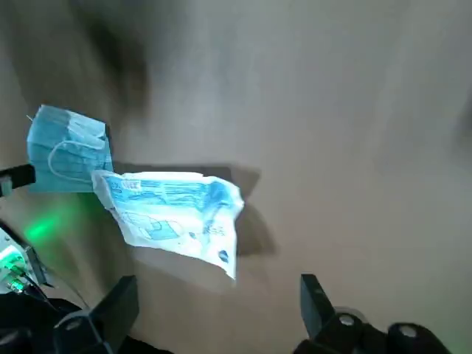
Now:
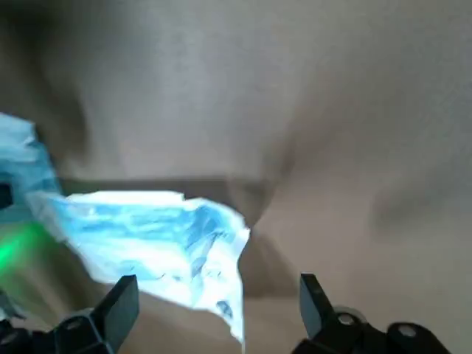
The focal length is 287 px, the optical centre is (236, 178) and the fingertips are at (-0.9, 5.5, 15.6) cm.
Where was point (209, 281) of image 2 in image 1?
[214, 236]
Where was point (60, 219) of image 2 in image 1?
[113, 190]
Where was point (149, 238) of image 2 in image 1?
[176, 204]
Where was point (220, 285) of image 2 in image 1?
[222, 238]
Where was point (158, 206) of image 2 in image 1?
[185, 181]
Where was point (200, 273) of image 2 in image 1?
[209, 231]
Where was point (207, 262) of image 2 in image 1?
[214, 223]
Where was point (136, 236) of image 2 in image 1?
[167, 203]
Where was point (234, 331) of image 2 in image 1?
[229, 273]
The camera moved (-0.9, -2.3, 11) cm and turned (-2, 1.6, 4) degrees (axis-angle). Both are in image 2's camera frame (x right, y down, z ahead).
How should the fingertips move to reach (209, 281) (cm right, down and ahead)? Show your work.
In image 1: (214, 236)
Lens distortion: small
With the camera's turn undone = (214, 236) rotated by (2, -1.6, -4) degrees = (210, 227)
Parallax in y = 227 - 281 = -54 px
Pixels from centre = 227 - 178 = 49 px
Depth = (focal length * move down - pixels from centre * move ahead) / parallax = (287 * (-2.3) - 49 * 11) / (-54) = (-660.1 - 539) / (-54) = -1199.1 / (-54) = 22.2 cm
Right of the camera = (x - centre x) * depth / focal length = (209 - 236) * 22.2 / 287 = -2.1 cm
Down from the camera = (y - centre y) * depth / focal length = (281 - 178) * 22.2 / 287 = 8.0 cm
From the fingertips = (right, down, depth) - fingertips = (-2.1, 8.0, 22.2) - (-0.9, 5.5, 15.6) = (-1.2, 2.5, 6.6) cm
Between the fingers? no
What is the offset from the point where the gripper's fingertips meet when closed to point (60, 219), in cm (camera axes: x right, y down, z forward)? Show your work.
In image 1: (113, 190)
Lens distortion: small
With the camera's turn undone = (113, 190) rotated by (2, -1.6, -4) degrees = (104, 189)
Parallax in x = 104 - 60 = 44 px
Pixels from centre = 104 - 236 = -132 px
Depth = (focal length * move right - pixels from centre * move ahead) / parallax = (287 * (-0.9) - (-132) * 11) / 44 = (-258.3 - (-1452)) / 44 = 1193.7 / 44 = 27.1 cm
Right of the camera: about -16.9 cm
Down from the camera: about 3.9 cm
From the fingertips = (right, down, depth) - fingertips = (-16.9, 3.9, 27.1) - (-0.9, 5.5, 15.6) = (-16.0, -1.6, 11.5) cm
Between the fingers? no
